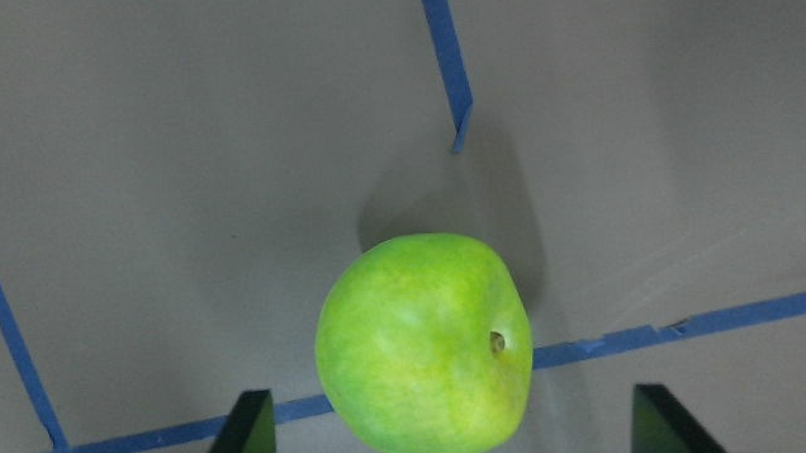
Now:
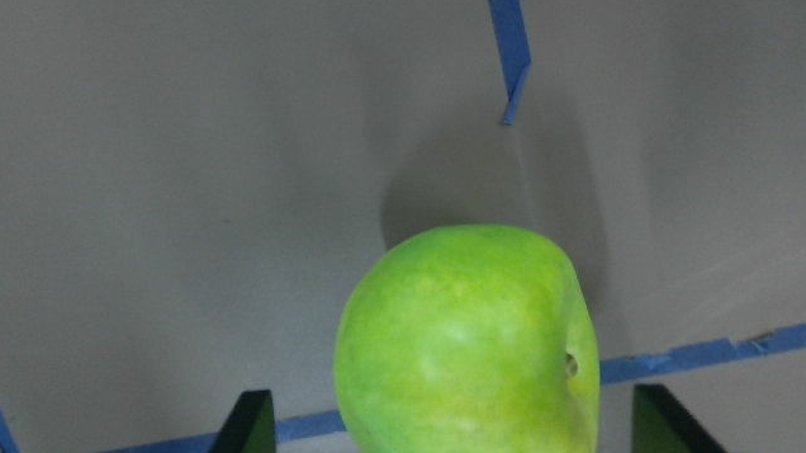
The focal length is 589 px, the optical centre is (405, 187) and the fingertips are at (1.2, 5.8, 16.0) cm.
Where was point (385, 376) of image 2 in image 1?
[350, 348]
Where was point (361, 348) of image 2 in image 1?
[333, 329]
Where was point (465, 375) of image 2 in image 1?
[406, 345]
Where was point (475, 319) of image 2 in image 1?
[414, 303]
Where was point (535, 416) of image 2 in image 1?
[461, 376]
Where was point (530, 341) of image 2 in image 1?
[455, 319]
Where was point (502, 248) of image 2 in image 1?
[440, 249]
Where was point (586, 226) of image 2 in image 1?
[524, 234]
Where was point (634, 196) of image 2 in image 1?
[560, 209]
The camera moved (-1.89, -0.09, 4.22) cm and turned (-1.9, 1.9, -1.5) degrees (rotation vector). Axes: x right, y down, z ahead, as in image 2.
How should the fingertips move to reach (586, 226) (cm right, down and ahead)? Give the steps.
Same point in image 1: (524, 234)
Lens distortion: small
Corrected for the turn = (524, 234) rotated by (1.9, -1.9, 1.5) degrees = (503, 217)
Parallax in x = 503 - 586 = -83 px
Pixels from centre = 503 - 405 = 98 px
Depth = (focal length · move right - pixels from centre · move ahead) / parallax = (589 · (-1.89) - 98 · 4.22) / (-83) = (-1113.21 - 413.56) / (-83) = -1526.77 / (-83) = 18.4 cm
Right of the camera = (x - centre x) · depth / focal length = (586 - 405) · 18.4 / 589 = 5.7 cm
Down from the camera = (y - centre y) · depth / focal length = (226 - 187) · 18.4 / 589 = 1.2 cm
From the fingertips = (right, down, depth) - fingertips = (5.7, 1.2, 18.4) - (1.2, 5.8, 16.0) = (4.5, -4.6, 2.4) cm
Between the fingers? no
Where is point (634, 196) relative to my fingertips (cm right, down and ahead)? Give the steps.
Same point in image 1: (560, 209)
Lens distortion: small
Corrected for the turn = (560, 209) rotated by (1.9, -1.9, 1.5) degrees = (539, 193)
Parallax in x = 539 - 634 = -95 px
Pixels from centre = 539 - 405 = 134 px
Depth = (focal length · move right - pixels from centre · move ahead) / parallax = (589 · (-1.89) - 134 · 4.22) / (-95) = (-1113.21 - 565.48) / (-95) = -1678.69 / (-95) = 17.7 cm
Right of the camera = (x - centre x) · depth / focal length = (634 - 405) · 17.7 / 589 = 6.9 cm
Down from the camera = (y - centre y) · depth / focal length = (196 - 187) · 17.7 / 589 = 0.3 cm
From the fingertips = (right, down, depth) - fingertips = (6.9, 0.3, 17.7) - (1.2, 5.8, 16.0) = (5.7, -5.5, 1.7) cm
Between the fingers? no
